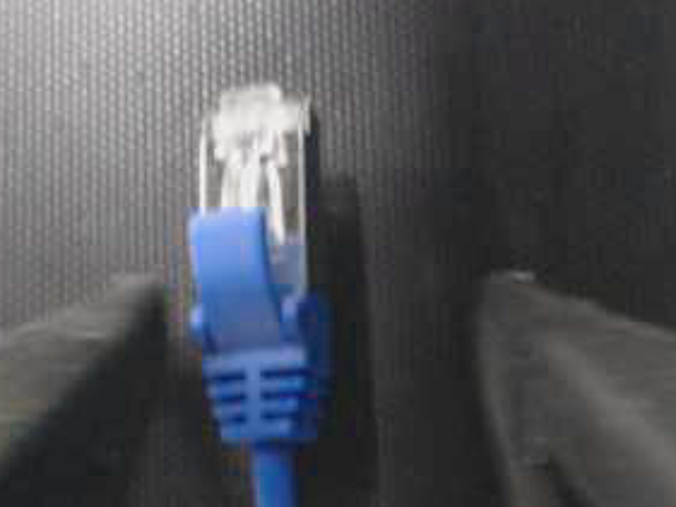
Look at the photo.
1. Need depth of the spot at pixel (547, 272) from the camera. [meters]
0.161
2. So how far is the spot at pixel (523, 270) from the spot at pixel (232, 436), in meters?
0.035
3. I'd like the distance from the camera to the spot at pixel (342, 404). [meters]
0.161
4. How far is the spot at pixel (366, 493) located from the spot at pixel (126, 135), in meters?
0.046
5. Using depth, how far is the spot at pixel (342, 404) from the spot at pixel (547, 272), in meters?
0.025
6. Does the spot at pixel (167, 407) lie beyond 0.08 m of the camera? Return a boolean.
true
